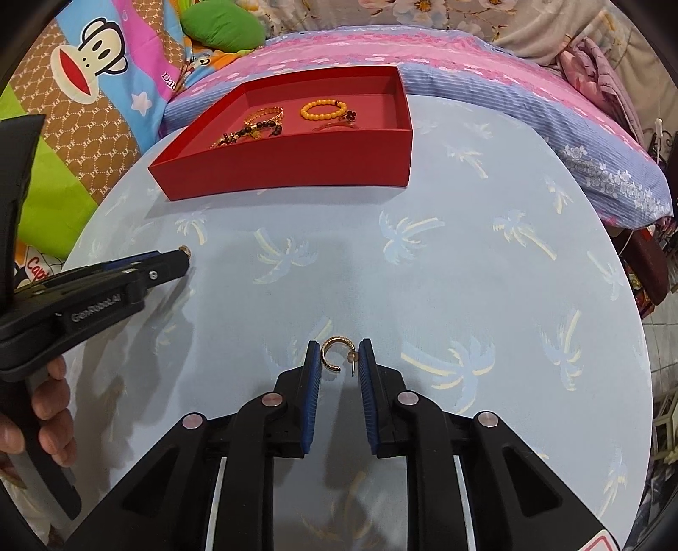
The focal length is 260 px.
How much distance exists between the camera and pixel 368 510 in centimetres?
9.0

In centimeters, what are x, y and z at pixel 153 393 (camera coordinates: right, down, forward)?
(-12.1, 7.0, 12.8)

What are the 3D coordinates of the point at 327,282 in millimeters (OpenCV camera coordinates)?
(-7, -1, 155)

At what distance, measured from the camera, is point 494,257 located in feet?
0.496

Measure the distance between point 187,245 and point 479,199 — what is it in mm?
238

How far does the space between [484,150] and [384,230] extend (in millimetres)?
164

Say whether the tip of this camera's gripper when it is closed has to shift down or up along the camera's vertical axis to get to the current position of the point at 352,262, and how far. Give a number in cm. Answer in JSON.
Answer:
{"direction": "up", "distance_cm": 5.0}

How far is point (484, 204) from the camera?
0.576ft

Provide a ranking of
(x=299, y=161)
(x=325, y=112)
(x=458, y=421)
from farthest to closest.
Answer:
1. (x=325, y=112)
2. (x=299, y=161)
3. (x=458, y=421)

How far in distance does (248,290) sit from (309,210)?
0.243 feet

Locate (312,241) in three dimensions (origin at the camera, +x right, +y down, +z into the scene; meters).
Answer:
(-0.019, -0.029, 0.173)

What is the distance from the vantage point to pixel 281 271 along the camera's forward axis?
0.163 m

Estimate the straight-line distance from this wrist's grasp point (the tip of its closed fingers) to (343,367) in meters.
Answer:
0.005

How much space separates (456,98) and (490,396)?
16.82 inches

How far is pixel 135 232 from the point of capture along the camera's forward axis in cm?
21.4

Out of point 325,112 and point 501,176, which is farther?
point 325,112

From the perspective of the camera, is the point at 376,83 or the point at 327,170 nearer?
the point at 327,170

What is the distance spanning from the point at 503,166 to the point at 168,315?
31.5 cm

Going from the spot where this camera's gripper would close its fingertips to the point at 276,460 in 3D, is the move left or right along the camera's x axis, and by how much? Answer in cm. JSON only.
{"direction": "left", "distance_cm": 3.3}

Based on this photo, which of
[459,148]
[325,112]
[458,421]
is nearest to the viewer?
[458,421]

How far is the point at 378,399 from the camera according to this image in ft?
0.253

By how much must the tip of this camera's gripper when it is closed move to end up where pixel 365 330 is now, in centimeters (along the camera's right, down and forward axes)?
(1.2, -1.2, 0.9)

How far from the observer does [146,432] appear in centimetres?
11.4

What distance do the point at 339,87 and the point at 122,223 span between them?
0.347 m

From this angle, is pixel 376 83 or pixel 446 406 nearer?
pixel 446 406

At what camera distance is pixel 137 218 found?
0.744 ft

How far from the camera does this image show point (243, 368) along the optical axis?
0.134 m
